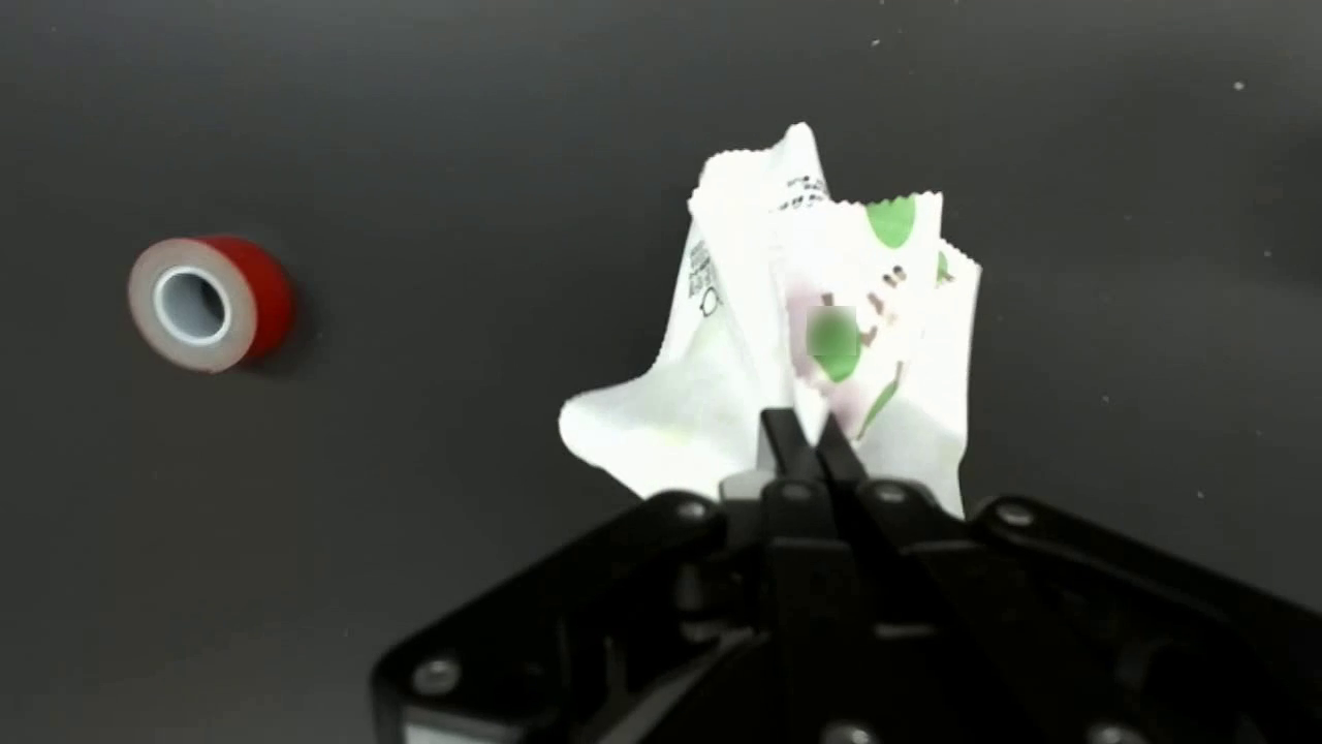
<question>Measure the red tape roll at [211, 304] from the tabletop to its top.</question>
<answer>2.6 cm</answer>
